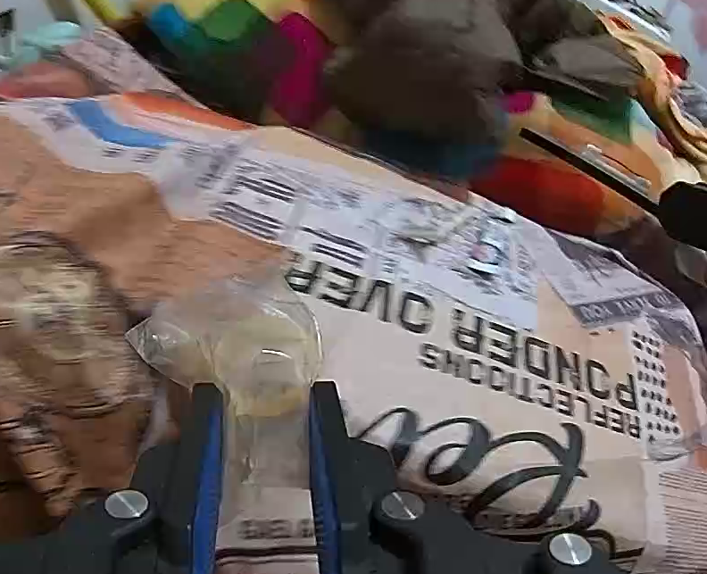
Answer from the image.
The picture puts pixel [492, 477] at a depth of 34.3 cm.
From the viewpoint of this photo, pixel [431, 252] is 48.6 cm away.
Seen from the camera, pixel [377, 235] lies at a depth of 48.4 cm.
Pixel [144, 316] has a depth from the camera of 34.6 cm.
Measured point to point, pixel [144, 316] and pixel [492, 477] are 25.6 cm apart.
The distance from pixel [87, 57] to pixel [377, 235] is 44.5 cm.
